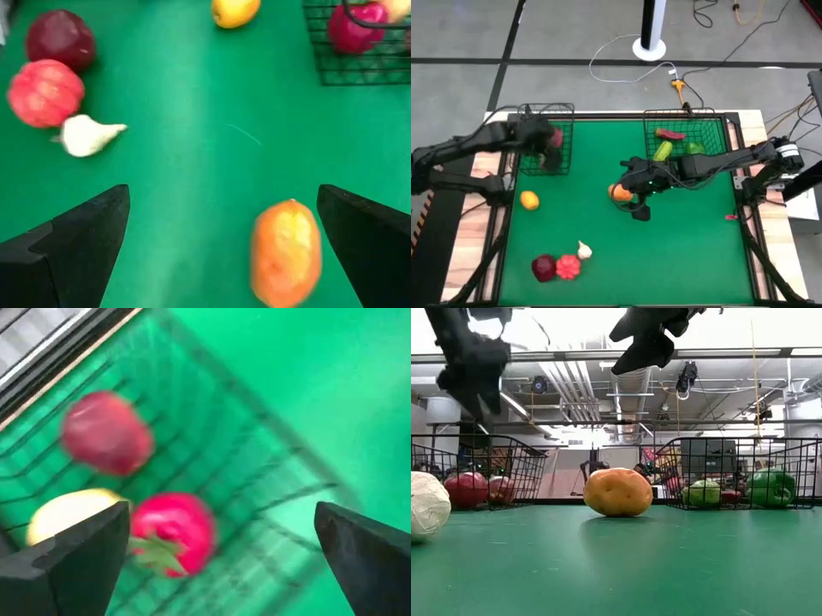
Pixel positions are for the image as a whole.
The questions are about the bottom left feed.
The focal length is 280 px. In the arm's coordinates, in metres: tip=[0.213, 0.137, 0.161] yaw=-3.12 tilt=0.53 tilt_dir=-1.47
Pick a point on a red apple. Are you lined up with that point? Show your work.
Red apple: pixel (106, 433)
Where the gripper would land: (218, 513)
Error right in the image ≈ -0.091 m
Error up in the image ≈ 0.065 m
Image right, in the arm's axes = (cos(yaw), sin(yaw)) = (cos(-3.12), sin(-3.12)) = (-1.000, -0.022)
Image up, in the arm's axes = (-sin(yaw), cos(yaw)) = (0.022, -1.000)
Move = error right × image right + error up × image up = -0.091 × (-1.000, -0.022) + 0.065 × (0.022, -1.000) = (0.092, -0.063) m
Target = tip + move = (0.213, 0.137) + (0.092, -0.063) = (0.305, 0.074) m
Length of the move = √(0.092² + (-0.063)²) = 0.112 m
Lined up (within 0.02 m)? 0.112 ≥ 0.02, so no
